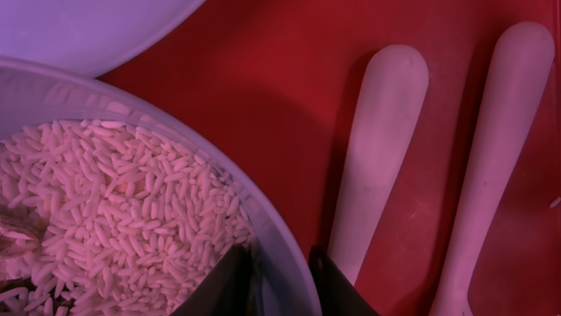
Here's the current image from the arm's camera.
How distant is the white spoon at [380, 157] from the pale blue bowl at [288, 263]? It's about 1.9 in.
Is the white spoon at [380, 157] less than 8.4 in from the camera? yes
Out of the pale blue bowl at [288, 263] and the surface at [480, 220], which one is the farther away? The surface at [480, 220] is deeper.
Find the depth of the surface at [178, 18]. It's about 3.1 in away.
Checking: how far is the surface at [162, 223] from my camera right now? 3.3 in, roughly.
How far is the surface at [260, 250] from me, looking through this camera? It's roughly 3.5 in from the lens.
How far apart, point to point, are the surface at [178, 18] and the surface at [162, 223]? Straight line: 2.3 in.
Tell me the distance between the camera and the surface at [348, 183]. Roughly 3.9 in.
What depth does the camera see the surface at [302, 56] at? Maybe 3.8 in.
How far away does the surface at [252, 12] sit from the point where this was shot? 3.6 in from the camera.
